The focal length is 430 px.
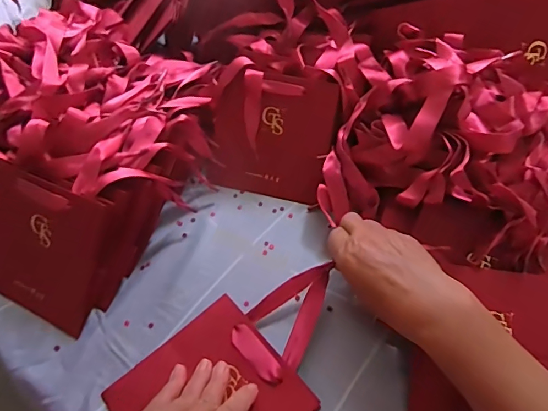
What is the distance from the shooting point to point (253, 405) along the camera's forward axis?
1.255 feet

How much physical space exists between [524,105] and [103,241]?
42.7 centimetres

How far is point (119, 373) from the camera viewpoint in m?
0.41

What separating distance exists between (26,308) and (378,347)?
0.35 m

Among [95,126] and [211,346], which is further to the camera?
[95,126]

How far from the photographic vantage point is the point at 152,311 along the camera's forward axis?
1.465ft

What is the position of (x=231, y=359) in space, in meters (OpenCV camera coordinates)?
(-0.038, 0.140, 0.406)

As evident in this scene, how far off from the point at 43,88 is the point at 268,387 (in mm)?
411

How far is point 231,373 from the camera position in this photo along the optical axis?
40.0 centimetres

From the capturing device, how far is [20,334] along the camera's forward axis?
0.44 m

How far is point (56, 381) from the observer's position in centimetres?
41.5

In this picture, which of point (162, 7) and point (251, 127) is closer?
point (251, 127)

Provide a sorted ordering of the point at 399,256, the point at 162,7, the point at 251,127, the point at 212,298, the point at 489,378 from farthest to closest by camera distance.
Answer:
1. the point at 162,7
2. the point at 251,127
3. the point at 212,298
4. the point at 399,256
5. the point at 489,378

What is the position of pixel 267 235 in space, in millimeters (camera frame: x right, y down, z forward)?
(-7, 33, 485)

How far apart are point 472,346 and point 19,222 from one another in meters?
0.42

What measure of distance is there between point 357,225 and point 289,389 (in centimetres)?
15.4

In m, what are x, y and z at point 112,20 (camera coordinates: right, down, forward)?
(-0.223, -0.257, 0.602)

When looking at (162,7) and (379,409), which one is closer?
(379,409)

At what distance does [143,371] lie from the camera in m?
0.41

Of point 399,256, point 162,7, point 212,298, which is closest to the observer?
point 399,256

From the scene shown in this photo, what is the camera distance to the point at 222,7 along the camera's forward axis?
556mm

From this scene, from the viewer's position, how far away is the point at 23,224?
1.455ft

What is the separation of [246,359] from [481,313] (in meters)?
0.21
